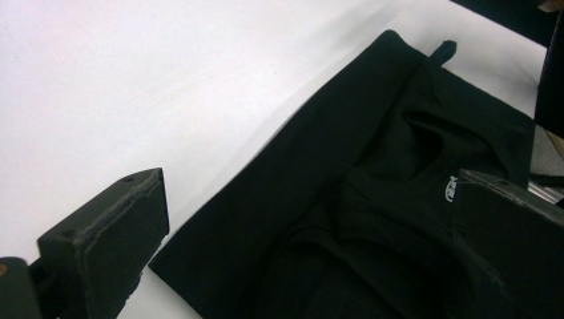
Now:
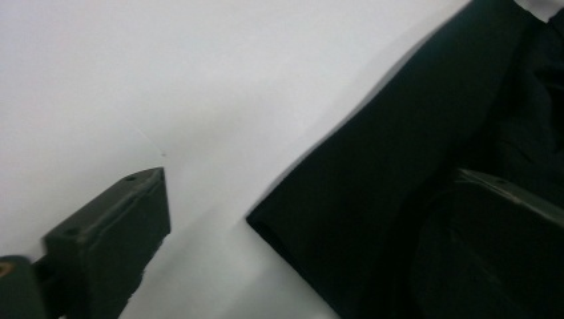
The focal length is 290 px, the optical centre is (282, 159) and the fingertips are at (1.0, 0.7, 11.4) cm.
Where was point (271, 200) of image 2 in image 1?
[164, 251]
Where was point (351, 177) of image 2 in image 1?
[232, 225]
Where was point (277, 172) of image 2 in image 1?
[174, 226]
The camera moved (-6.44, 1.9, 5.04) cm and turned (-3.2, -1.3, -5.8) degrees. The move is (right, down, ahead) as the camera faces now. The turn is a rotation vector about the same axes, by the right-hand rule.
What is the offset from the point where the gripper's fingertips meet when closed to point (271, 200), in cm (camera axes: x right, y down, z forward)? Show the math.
In image 1: (164, 251)
Lens distortion: small
With the camera's turn undone = (164, 251) rotated by (3.2, 1.3, 5.8) degrees = (166, 221)
Disparity in x = 166 - 271 = -105 px
Pixels from centre = 166 - 282 = -116 px
Depth = (focal length × move right - pixels from centre × move ahead) / disparity = (290 × (-6.44) - (-116) × 5.04) / (-105) = (-1867.6 - (-584.64)) / (-105) = -1282.96 / (-105) = 12.2 cm
Right of the camera = (x - centre x) × depth / focal length = (271 - 282) × 12.2 / 290 = -0.5 cm
Down from the camera = (y - centre y) × depth / focal length = (200 - 159) × 12.2 / 290 = 1.7 cm
Offset = (right, down, depth) - fingertips = (-0.5, 1.7, 12.2) - (1.0, 0.7, 11.4) = (-1.5, 1.0, 0.8) cm
Is that point where the fingertips would close? maybe
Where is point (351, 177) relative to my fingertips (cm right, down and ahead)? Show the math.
In image 1: (232, 225)
Lens distortion: small
With the camera's turn undone = (232, 225) rotated by (3.2, 1.3, 5.8) degrees = (234, 203)
Disparity in x = 234 - 351 = -117 px
Pixels from centre = 234 - 282 = -48 px
Depth = (focal length × move right - pixels from centre × move ahead) / disparity = (290 × (-6.44) - (-48) × 5.04) / (-117) = (-1867.6 - (-241.92)) / (-117) = -1625.68 / (-117) = 13.9 cm
Right of the camera = (x - centre x) × depth / focal length = (351 - 282) × 13.9 / 290 = 3.3 cm
Down from the camera = (y - centre y) × depth / focal length = (177 - 159) × 13.9 / 290 = 0.9 cm
Offset = (right, down, depth) - fingertips = (3.3, 0.9, 13.9) - (1.0, 0.7, 11.4) = (2.3, 0.2, 2.5) cm
Is that point where the fingertips would close? no
